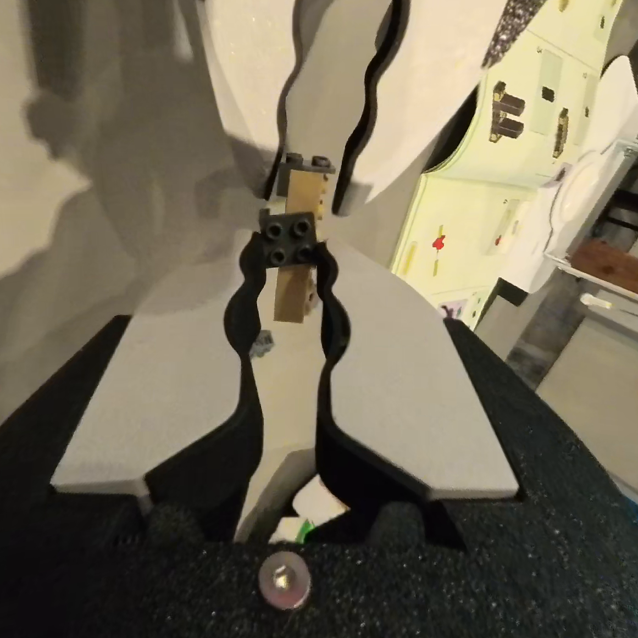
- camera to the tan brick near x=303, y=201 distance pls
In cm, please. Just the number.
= 12.6
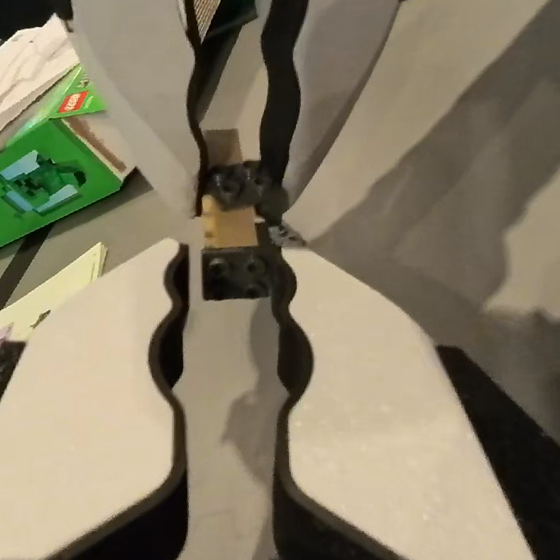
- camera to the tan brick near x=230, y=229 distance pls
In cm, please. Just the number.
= 13.1
